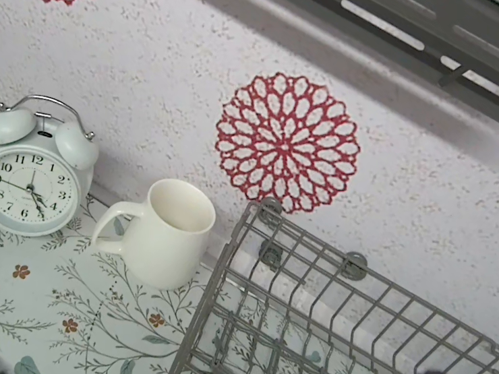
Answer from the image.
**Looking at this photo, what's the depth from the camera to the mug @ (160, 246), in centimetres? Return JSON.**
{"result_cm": 48}

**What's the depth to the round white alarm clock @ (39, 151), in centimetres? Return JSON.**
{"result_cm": 44}

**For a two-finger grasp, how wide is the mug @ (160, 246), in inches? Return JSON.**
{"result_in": 4}

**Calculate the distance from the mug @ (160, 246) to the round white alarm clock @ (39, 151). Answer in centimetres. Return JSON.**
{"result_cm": 15}

